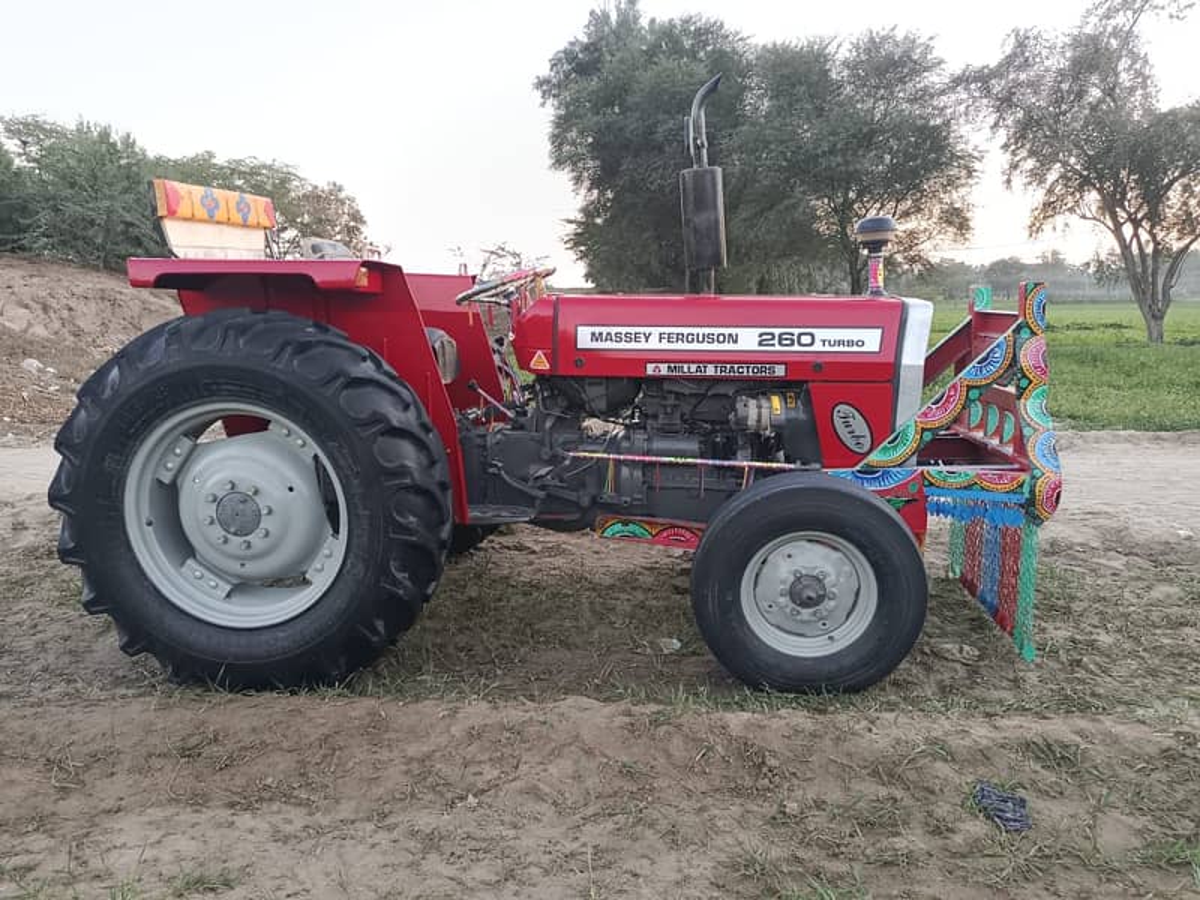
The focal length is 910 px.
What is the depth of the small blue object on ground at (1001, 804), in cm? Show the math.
Edge pixels: (972, 797), (1031, 818)
Real size ≈ 17.4 cm
Size in pixels = √((1031 − 972)² + (818 − 797)²) = 63 px
Distance = focal length × real size / size in pixels = 910 × 17.4 / 63 = 251.3 cm
